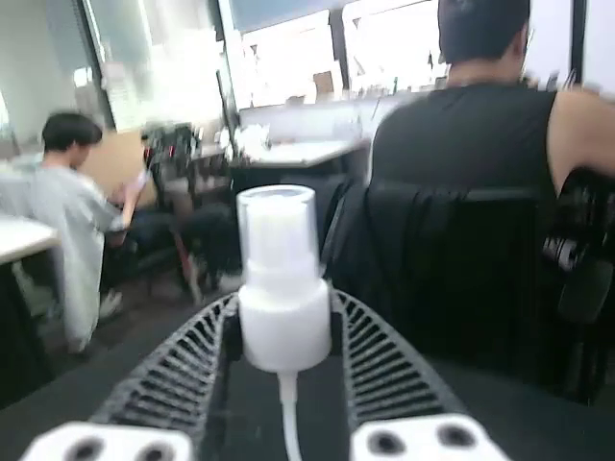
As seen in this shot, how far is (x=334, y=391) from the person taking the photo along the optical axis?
494 mm

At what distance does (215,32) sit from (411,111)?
112.31 inches

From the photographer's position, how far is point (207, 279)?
237.2cm

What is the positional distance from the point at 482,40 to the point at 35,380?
5.599 feet

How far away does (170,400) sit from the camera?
8.7cm

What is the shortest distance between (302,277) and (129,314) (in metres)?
2.311

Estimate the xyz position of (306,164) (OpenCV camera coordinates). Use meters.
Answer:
(0.019, -0.282, 2.043)

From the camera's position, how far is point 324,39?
8.984 feet

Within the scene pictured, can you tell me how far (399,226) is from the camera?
698mm

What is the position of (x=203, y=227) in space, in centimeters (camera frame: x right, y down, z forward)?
(-51.7, 1.2, 228.3)

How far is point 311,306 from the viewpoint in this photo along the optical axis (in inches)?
4.74

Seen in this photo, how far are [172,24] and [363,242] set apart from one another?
3.234 metres

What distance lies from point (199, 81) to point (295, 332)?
141.06 inches

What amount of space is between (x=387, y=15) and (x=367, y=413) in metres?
2.725

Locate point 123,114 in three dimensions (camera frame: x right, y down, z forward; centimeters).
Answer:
(-136.0, -83.9, 333.9)

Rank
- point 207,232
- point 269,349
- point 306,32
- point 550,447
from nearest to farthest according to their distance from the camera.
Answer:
point 269,349 → point 550,447 → point 207,232 → point 306,32

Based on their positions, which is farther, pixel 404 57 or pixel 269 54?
pixel 269 54

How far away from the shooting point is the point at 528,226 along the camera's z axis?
0.646m

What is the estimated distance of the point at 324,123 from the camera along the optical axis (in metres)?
2.826

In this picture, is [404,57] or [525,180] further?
[404,57]

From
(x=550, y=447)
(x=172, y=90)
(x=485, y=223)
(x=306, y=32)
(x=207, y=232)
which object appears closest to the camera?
(x=550, y=447)

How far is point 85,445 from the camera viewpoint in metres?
0.073

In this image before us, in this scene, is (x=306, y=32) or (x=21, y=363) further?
(x=306, y=32)
